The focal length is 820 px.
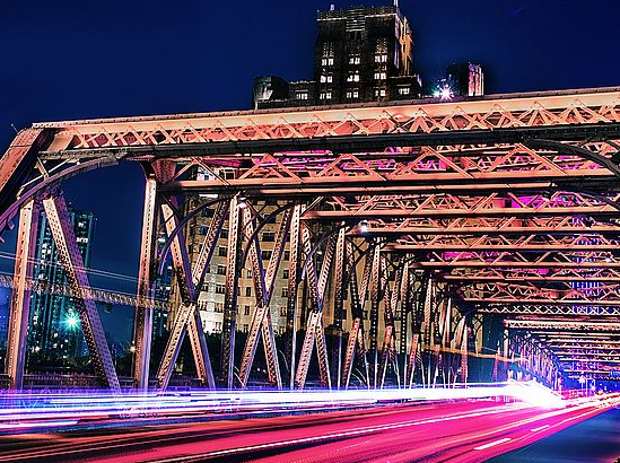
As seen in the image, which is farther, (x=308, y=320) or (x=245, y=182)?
(x=308, y=320)

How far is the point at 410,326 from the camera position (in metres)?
60.1

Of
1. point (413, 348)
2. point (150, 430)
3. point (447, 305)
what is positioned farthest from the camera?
point (447, 305)

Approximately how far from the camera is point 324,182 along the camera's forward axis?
2940 cm

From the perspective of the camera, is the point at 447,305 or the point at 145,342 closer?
the point at 145,342

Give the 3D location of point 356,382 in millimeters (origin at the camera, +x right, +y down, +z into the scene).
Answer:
(3154, 10297, 55901)

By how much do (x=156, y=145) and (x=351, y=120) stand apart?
18.9 ft

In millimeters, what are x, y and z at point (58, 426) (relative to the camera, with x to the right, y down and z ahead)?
(-6574, 5084, 21138)

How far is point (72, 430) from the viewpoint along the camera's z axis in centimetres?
2070

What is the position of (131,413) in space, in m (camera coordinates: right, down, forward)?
(-5.28, 5.40, 24.04)

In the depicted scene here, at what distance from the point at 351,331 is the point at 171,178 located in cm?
1803

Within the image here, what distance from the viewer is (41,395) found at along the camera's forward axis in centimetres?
2306

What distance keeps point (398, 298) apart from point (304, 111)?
3110cm

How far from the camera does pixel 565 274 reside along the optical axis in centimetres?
5236

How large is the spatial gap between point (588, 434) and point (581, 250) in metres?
12.2

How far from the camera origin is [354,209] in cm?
3676

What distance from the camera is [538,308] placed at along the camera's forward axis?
68384 mm

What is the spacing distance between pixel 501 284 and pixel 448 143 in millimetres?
40917

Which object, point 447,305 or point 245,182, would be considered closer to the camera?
point 245,182

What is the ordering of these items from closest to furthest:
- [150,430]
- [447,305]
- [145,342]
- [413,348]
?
[150,430]
[145,342]
[413,348]
[447,305]

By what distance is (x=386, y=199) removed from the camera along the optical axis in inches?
1460

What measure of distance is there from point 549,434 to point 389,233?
15.2m

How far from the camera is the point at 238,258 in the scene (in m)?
30.2
